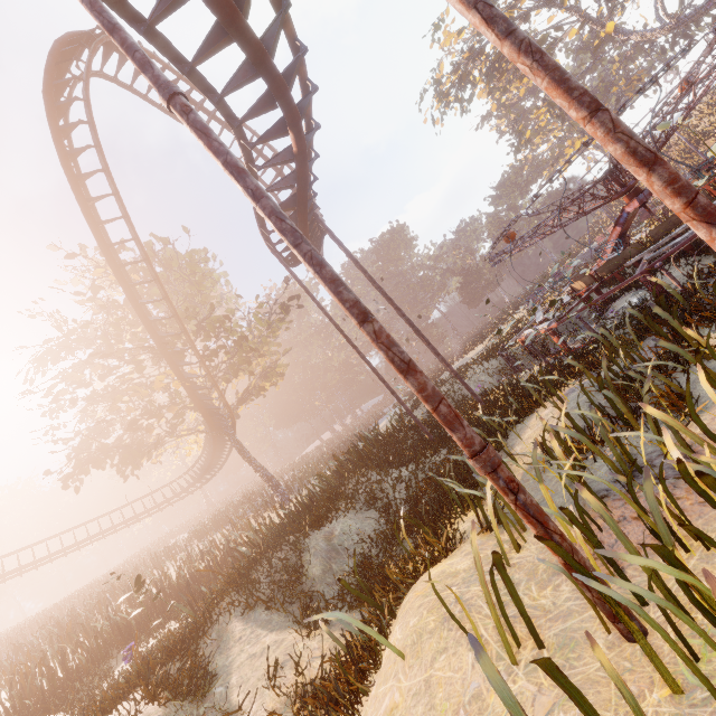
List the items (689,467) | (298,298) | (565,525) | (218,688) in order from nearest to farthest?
1. (689,467)
2. (565,525)
3. (218,688)
4. (298,298)

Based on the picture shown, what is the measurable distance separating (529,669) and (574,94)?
13.4 feet

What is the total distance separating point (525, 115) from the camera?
195 feet

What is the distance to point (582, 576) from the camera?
1.87 m

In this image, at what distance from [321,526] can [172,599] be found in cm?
898

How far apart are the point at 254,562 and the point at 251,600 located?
145 cm

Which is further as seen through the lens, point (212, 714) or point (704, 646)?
point (212, 714)

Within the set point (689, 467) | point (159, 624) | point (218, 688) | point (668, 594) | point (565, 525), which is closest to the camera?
point (668, 594)

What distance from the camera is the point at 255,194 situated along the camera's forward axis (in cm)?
292

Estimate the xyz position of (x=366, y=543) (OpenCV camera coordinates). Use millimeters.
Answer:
(199, 4392, 8492)

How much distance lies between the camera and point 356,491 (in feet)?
34.8

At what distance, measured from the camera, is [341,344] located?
75.9 meters

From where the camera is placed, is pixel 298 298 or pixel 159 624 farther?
pixel 298 298

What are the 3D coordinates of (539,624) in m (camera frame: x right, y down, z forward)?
(1.53, 2.24, 3.01)

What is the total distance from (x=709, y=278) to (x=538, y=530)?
8329mm

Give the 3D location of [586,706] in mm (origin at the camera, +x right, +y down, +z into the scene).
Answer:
(960, 1462, 1502)

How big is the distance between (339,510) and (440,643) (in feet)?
21.7

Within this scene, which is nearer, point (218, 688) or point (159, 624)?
point (218, 688)

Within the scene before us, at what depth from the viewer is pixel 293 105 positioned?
7750 millimetres

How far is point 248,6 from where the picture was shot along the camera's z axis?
595cm

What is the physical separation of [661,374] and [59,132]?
805 inches

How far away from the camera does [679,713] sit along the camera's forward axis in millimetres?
1794

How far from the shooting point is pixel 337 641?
4.82 metres
